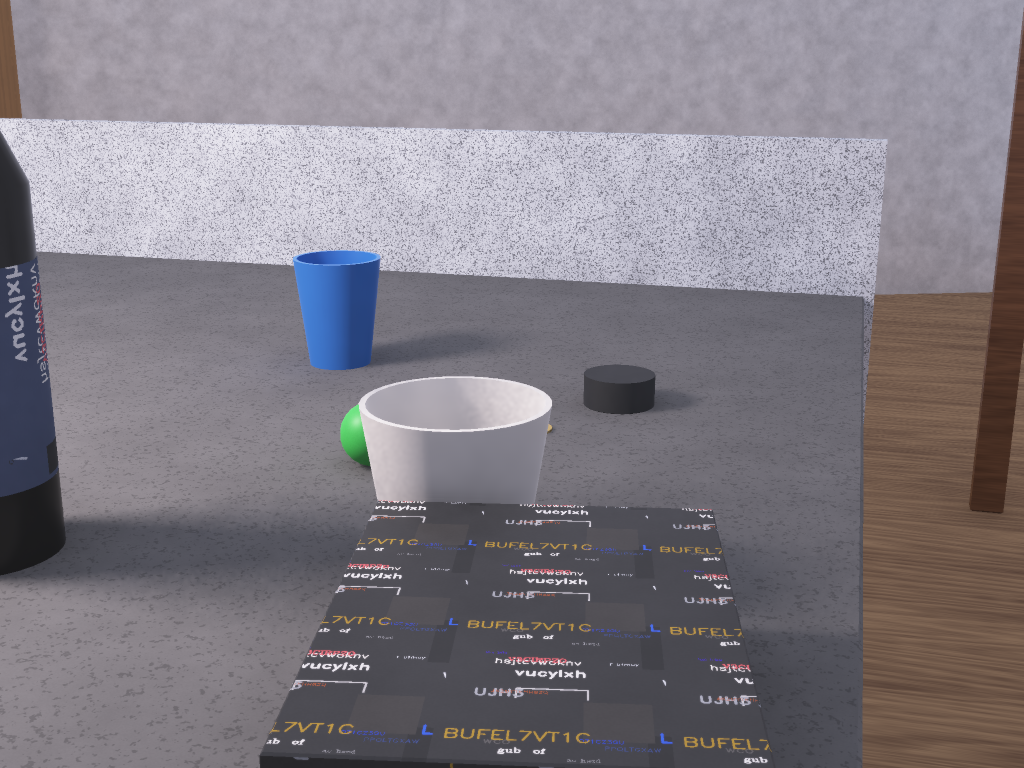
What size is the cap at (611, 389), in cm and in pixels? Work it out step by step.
True size ~ 4.9 cm
Edge pixels: (584, 389), (654, 389)
Size in the image = 654 - 584 = 70 px
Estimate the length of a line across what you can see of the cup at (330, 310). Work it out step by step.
True size ~ 5.6 cm
Edge pixels: (302, 310), (375, 310)
Size in the image = 375 - 302 = 73 px
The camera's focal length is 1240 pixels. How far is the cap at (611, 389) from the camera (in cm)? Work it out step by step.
Distance = focal length * true size / size in the image = 1240 * 4.9 / 70 = 86.8 cm
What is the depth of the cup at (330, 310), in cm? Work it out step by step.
Distance = focal length * true size / size in the image = 1240 * 5.6 / 73 = 95.1 cm
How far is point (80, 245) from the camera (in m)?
1.481
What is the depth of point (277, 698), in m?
0.497
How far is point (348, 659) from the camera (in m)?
0.411
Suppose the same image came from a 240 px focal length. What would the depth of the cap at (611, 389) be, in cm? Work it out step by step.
Distance = focal length * true size / size in the image = 240 * 4.9 / 70 = 16.8 cm
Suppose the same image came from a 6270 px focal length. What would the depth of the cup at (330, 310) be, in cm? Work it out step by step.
Distance = focal length * true size / size in the image = 6270 * 5.6 / 73 = 481.0 cm
